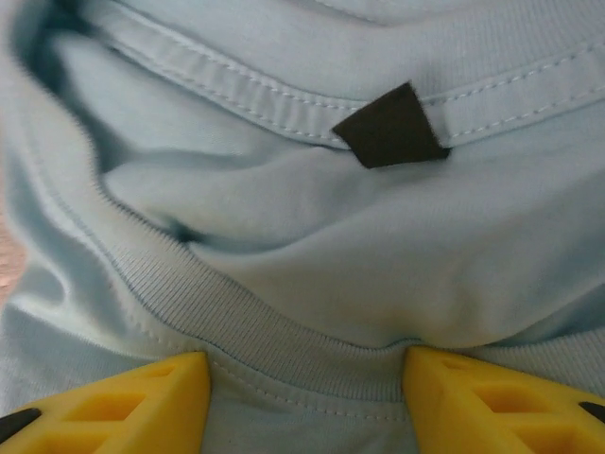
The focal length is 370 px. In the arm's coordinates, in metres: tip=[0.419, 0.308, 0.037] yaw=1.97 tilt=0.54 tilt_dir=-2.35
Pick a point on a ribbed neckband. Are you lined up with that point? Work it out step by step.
Ribbed neckband: pixel (284, 331)
Going straight down, the gripper lands at: (307, 367)
Error right in the image ≈ -0.006 m
Error up in the image ≈ 0.010 m
Image right, in the arm's axes = (cos(yaw), sin(yaw)) = (cos(1.97), sin(1.97)) = (-0.389, 0.921)
Image up, in the arm's axes = (-sin(yaw), cos(yaw)) = (-0.921, -0.389)
Move = error right × image right + error up × image up = -0.006 × (-0.389, 0.921) + 0.010 × (-0.921, -0.389) = (-0.007, -0.009) m
New position = tip + move = (0.419, 0.308) + (-0.007, -0.009) = (0.412, 0.299) m
Length of the move = √((-0.007)² + (-0.009)²) = 0.011 m
Lined up (within 0.02 m)? 0.011 < 0.02, so yes
